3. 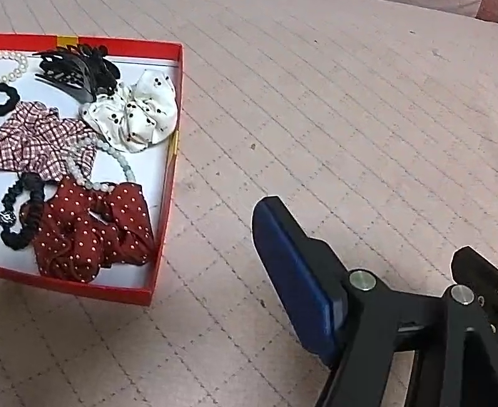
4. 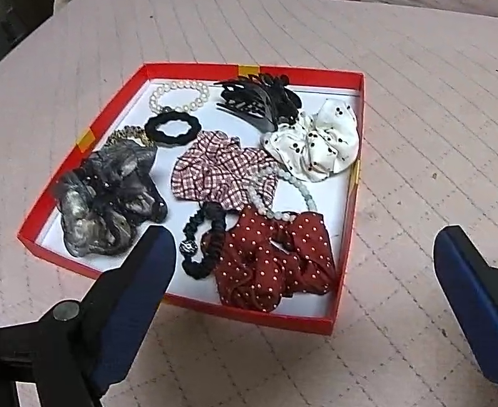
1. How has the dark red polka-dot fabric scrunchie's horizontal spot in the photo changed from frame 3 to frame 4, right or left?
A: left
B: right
B: right
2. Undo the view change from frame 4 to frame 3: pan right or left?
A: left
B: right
A: left
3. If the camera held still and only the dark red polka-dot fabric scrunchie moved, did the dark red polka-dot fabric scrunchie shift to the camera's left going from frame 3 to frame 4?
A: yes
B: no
B: no
